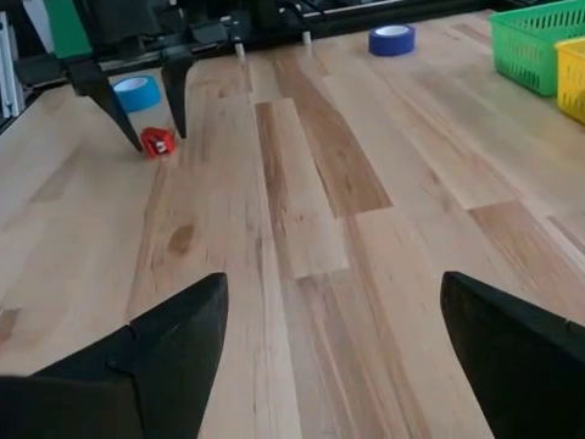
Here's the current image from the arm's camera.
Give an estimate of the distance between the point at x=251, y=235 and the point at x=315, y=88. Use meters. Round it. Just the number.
0.26
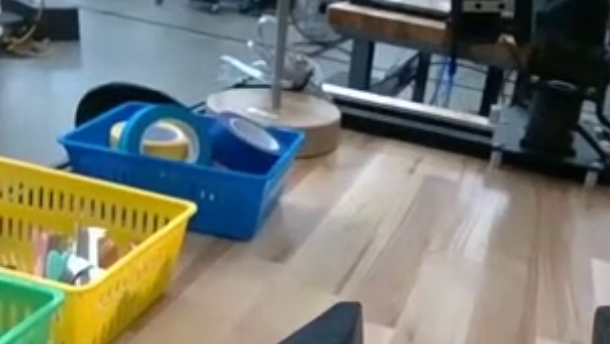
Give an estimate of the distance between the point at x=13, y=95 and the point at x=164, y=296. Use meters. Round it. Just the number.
3.16
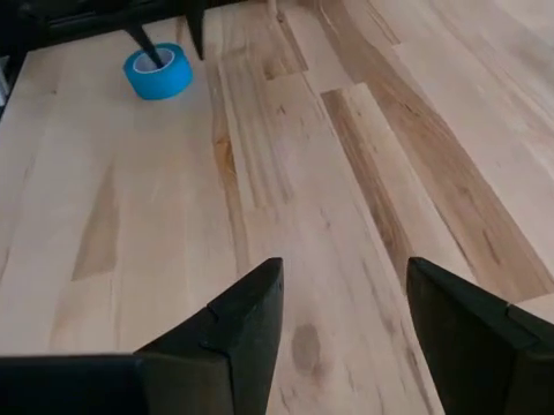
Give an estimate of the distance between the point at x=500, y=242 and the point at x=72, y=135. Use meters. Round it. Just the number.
0.38
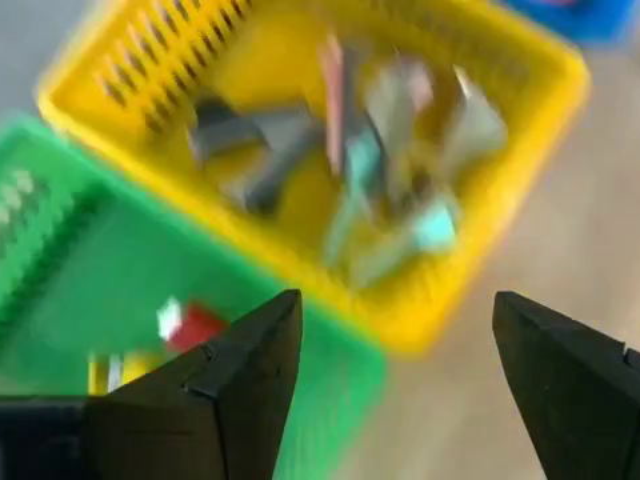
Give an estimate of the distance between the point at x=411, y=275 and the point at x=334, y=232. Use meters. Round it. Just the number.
0.04
